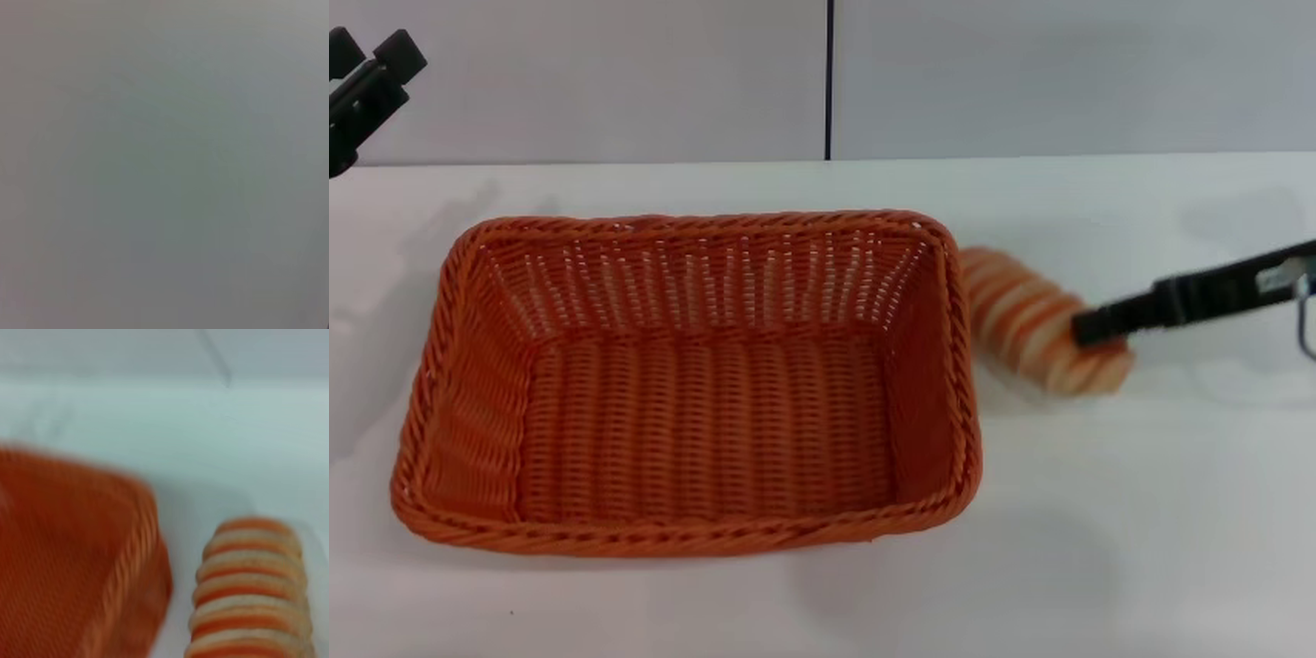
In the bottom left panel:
Check: point x=145, y=617 nearer than 600mm to camera? True or false? Answer: True
From where the camera stands, is point x=235, y=515 or the grey wall at x=68, y=346 closer? Answer: point x=235, y=515
Figure out whether point x=11, y=589 or point x=193, y=543 is nearer the camera. Answer: point x=193, y=543
Between the grey wall at x=68, y=346 and point x=11, y=589, how far is it, in mm? Just the number. Answer: 240
Work out how far point x=145, y=617 is from point x=82, y=601. Report lengths in mm. Just the number. Answer: 100
Find out if point x=82, y=601 is farther than 190mm from the camera
True or false? Answer: True
